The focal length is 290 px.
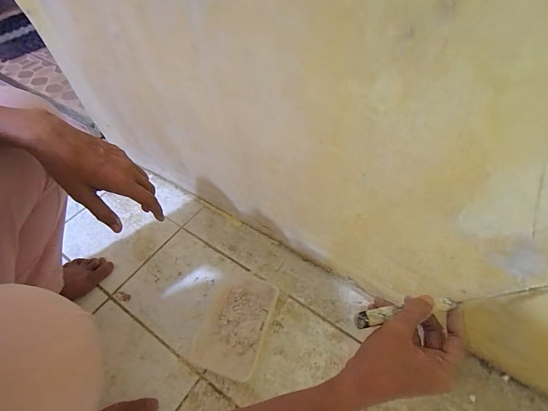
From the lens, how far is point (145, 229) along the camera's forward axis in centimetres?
69.0

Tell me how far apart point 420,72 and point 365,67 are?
0.050 metres

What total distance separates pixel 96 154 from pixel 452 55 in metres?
0.356

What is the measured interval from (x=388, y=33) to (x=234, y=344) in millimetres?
505

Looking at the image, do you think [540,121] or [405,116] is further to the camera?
[405,116]

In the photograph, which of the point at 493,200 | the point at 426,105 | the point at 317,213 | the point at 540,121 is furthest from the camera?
the point at 317,213

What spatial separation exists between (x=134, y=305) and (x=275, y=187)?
36.5cm

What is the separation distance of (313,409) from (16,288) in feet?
0.854

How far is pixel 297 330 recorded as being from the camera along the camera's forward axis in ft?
1.772

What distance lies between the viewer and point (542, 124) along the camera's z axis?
0.738ft

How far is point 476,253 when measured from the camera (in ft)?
1.153

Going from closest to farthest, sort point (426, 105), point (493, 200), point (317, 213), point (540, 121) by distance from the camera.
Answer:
point (540, 121), point (426, 105), point (493, 200), point (317, 213)

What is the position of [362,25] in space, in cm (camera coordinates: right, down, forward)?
(7.7, -15.6, 25.4)

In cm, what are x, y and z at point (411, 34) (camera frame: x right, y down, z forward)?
(11.1, -13.9, 23.7)

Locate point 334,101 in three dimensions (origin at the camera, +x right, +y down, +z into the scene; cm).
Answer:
(6.5, -11.3, 31.6)

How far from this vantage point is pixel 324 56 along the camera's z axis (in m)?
0.293

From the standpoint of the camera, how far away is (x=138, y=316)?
0.561m

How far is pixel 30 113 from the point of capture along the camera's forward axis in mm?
306

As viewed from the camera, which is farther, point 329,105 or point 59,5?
point 59,5

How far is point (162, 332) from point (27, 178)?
337 millimetres

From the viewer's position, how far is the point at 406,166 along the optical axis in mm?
322

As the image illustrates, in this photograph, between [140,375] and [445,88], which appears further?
[140,375]

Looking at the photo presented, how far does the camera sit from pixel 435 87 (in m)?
0.251
